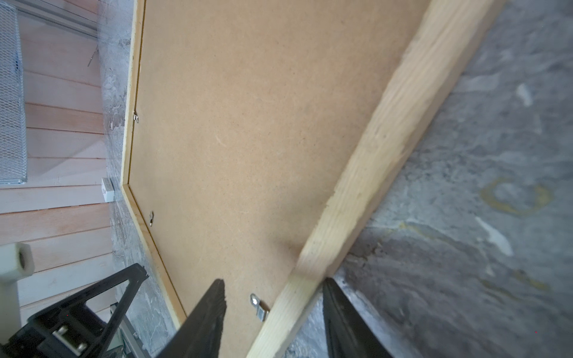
viewer distance to point (218, 322) (cm)	8
point (268, 261) compared to point (149, 287), nearer	point (268, 261)
depth reading for point (97, 216) (cm)	56
lens-to-point (84, 42) distance (cm)	55
